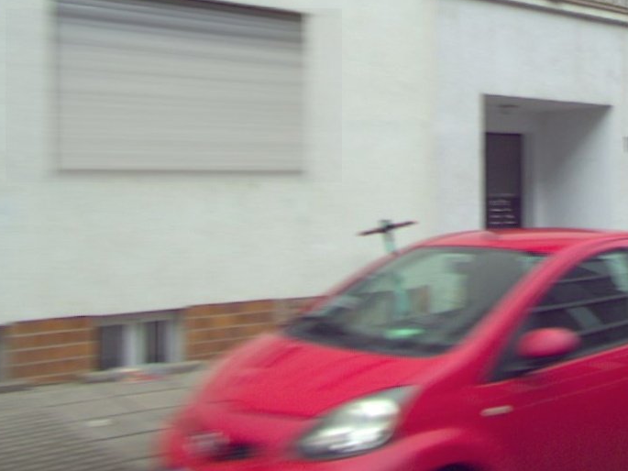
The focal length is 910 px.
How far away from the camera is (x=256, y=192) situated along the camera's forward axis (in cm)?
818

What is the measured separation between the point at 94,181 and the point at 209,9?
1752 millimetres

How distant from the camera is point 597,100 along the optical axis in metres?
10.5

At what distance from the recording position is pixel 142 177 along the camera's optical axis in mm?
7625

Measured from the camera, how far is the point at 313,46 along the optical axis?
8.47 metres

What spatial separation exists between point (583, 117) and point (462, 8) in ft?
8.87

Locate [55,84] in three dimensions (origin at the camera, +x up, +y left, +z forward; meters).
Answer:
(1.14, 1.98, 7.48)

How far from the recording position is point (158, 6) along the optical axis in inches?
305

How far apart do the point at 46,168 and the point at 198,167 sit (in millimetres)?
1207

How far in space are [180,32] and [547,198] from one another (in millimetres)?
5747

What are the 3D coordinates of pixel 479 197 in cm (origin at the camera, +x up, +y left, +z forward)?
(39, -177, 949)

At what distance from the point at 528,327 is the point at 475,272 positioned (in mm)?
671

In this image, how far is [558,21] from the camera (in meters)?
10.1

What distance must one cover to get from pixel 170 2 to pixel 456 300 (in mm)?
4433

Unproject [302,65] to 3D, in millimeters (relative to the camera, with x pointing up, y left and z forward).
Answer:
(1516, 84, 8454)

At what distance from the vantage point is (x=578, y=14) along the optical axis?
10.2 meters

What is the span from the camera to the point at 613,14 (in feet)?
34.5

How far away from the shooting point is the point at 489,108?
1108 centimetres
